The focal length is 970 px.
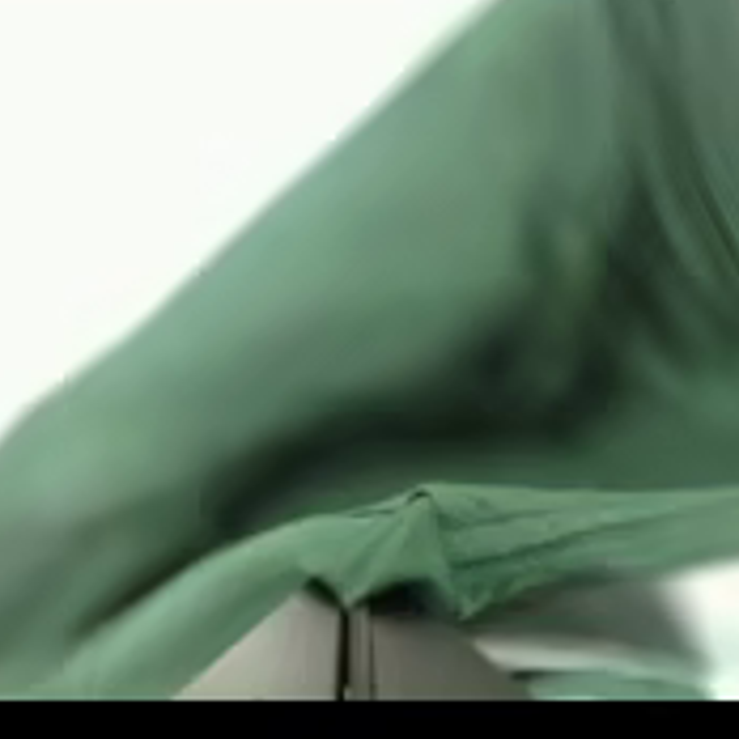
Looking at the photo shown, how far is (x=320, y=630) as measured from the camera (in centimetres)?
15.5

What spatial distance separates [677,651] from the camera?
29.7cm

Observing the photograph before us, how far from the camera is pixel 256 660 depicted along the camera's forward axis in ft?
0.464

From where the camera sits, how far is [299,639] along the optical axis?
150 millimetres

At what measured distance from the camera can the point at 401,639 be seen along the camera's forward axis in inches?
5.96

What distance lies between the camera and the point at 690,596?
295 mm

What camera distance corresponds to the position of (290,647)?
147 mm

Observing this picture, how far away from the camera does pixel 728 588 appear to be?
0.947ft
